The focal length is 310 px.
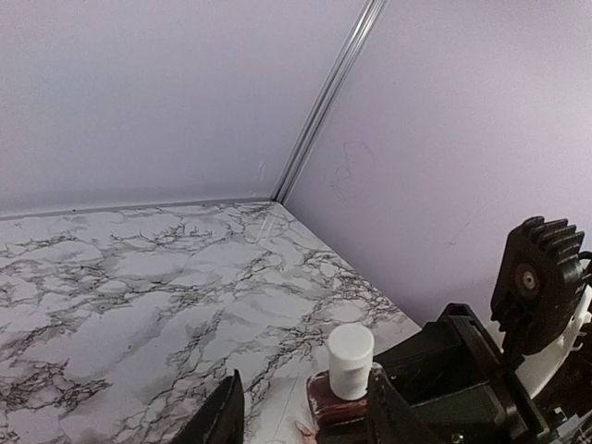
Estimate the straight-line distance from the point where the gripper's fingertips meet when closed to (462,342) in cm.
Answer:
9.4

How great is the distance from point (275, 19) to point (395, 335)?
0.664 m

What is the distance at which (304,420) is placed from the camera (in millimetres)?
334

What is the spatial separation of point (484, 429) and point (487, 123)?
0.608m

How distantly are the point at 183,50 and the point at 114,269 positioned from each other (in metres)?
0.378

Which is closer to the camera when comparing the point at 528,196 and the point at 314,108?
the point at 528,196

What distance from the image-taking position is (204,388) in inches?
12.52

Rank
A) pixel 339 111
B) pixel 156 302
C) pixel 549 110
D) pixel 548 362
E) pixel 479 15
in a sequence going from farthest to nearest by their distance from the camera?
1. pixel 339 111
2. pixel 479 15
3. pixel 549 110
4. pixel 156 302
5. pixel 548 362

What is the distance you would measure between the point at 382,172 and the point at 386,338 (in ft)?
1.217

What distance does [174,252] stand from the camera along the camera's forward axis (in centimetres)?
49.0

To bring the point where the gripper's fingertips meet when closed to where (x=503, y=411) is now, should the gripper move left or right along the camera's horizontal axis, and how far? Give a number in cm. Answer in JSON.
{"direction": "right", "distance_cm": 8.8}

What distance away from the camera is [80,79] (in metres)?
0.358

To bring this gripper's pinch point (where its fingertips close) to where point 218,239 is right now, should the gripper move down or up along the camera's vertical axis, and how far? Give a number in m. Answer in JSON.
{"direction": "up", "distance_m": 0.032}

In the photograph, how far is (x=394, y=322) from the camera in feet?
1.940

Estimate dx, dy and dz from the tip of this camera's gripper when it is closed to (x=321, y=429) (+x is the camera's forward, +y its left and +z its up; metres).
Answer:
(0.019, -0.007, -0.031)

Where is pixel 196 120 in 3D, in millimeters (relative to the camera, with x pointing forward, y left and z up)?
(565, 206, 210)

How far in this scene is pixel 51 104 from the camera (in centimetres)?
34.5

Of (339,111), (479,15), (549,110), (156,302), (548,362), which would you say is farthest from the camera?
(339,111)

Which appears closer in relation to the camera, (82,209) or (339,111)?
(82,209)

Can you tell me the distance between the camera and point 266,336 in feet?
1.414

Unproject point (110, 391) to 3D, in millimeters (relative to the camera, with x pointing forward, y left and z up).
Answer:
(256, 202, -172)

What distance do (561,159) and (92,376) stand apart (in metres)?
0.805

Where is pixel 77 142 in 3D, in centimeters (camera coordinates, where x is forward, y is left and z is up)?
(41.4, 37.3, 14.2)

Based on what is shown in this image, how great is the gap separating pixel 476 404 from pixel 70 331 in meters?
0.393

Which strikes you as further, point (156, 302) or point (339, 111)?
point (339, 111)

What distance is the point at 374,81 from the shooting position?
0.685 meters

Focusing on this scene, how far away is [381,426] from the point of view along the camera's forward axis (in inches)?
2.82
